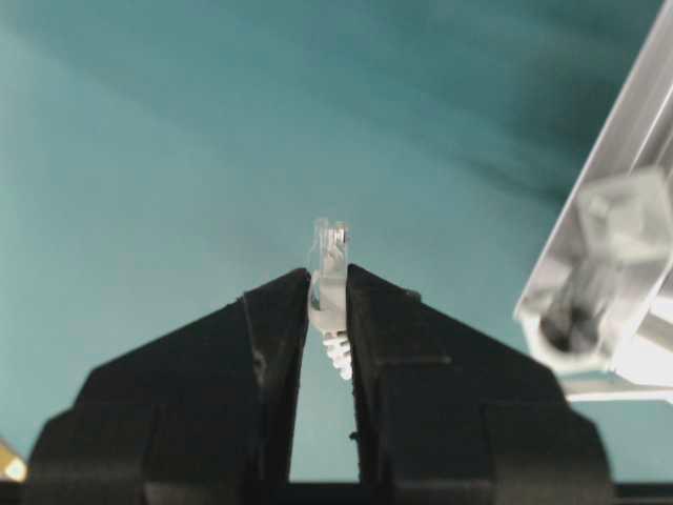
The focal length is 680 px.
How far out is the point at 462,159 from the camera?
215mm

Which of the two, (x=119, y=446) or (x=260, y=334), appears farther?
(x=260, y=334)

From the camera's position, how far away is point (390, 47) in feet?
0.721

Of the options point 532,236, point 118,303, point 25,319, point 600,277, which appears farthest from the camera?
point 25,319

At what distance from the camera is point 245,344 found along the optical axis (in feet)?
0.358

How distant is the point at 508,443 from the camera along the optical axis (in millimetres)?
80

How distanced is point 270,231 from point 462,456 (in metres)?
0.182

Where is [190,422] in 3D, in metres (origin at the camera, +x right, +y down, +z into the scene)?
(-0.017, 0.020, 0.084)

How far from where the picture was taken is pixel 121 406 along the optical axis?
0.086m

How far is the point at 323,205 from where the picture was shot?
0.242 m

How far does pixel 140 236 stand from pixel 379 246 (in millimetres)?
109

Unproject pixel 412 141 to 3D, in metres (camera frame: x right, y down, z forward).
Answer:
(0.026, -0.039, 0.221)

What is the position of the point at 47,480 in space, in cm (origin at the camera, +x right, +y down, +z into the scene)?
(-3.3, 2.5, 7.9)

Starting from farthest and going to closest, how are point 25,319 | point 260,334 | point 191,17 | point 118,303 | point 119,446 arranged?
point 25,319 → point 118,303 → point 191,17 → point 260,334 → point 119,446

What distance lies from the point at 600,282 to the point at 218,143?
151mm

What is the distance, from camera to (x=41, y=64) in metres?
0.295

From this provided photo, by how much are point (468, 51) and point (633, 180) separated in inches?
2.87

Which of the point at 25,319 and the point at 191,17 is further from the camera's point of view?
the point at 25,319

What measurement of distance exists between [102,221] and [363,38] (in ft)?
0.465

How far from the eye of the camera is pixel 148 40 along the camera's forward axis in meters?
0.266

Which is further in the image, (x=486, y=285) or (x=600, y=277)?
(x=486, y=285)

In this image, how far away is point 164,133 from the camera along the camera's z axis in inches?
10.63
